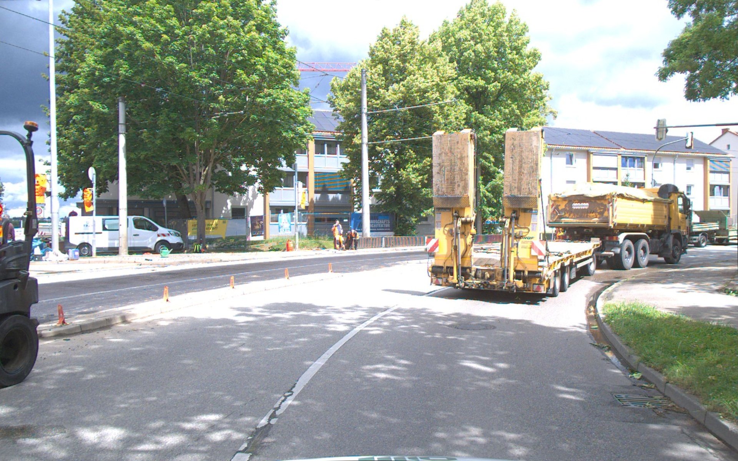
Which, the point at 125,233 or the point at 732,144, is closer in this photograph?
the point at 125,233

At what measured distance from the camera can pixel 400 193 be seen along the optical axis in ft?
143

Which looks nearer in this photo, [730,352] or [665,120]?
[730,352]

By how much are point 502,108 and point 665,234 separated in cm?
2186

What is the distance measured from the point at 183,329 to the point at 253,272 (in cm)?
1038

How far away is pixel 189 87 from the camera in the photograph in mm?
27983

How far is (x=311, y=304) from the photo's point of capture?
12132 mm

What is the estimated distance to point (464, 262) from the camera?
512 inches

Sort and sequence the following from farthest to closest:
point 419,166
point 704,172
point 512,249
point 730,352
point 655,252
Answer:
1. point 704,172
2. point 419,166
3. point 655,252
4. point 512,249
5. point 730,352

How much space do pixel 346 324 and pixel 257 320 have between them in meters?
1.53

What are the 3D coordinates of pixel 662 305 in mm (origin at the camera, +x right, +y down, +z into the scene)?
(5301, 1376, 11432)

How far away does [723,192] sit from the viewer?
223 ft

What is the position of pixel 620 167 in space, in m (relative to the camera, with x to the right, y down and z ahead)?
(24.62, -5.64, 62.09)

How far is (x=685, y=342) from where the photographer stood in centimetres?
709

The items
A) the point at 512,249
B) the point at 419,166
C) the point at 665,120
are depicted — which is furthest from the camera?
the point at 419,166

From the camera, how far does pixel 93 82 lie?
28359 mm

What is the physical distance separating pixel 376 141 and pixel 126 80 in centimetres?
1859

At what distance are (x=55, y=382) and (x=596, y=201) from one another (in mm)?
19688

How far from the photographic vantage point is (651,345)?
7.41 meters

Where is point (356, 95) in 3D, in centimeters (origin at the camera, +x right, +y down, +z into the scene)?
(-120, -808, 3989)

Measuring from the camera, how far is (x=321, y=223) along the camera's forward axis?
5003cm

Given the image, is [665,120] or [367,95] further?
[367,95]

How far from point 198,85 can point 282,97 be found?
3.65m
